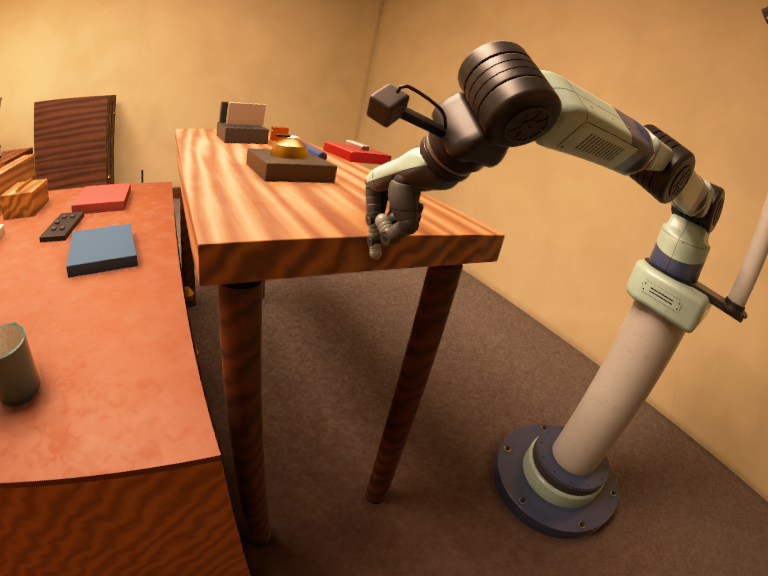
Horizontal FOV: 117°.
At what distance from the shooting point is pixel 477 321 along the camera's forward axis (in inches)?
79.38

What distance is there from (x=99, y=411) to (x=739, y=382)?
7.051 feet

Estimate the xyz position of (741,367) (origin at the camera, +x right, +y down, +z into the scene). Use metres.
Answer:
(1.606, 0.357, 1.127)

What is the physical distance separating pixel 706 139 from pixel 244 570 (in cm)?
223.2

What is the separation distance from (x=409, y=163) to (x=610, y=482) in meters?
1.302

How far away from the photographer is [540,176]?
2.025 metres

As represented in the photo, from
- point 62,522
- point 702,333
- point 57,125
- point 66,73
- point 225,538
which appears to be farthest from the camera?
point 66,73

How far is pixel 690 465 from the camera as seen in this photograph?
3.800 feet

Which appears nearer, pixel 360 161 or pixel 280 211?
pixel 360 161

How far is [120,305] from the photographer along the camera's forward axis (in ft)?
2.021

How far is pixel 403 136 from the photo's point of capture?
3.091m

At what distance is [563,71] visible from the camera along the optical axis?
175.0 centimetres

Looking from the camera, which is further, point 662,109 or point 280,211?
point 662,109

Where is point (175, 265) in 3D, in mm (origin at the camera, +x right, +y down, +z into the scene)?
(-494, -53, 800)

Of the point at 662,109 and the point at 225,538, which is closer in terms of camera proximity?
the point at 225,538

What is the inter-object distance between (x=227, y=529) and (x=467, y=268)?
93.09 inches

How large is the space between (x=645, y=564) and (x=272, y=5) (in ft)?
14.052

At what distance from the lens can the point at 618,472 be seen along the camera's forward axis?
3.715 feet

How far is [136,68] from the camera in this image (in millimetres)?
2300

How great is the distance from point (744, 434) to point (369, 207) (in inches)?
77.44

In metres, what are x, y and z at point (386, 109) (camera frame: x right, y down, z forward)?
(0.002, -0.131, 0.255)

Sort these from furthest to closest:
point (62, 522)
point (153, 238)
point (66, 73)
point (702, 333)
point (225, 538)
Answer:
point (66, 73)
point (702, 333)
point (153, 238)
point (225, 538)
point (62, 522)

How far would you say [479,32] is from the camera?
220.1 centimetres
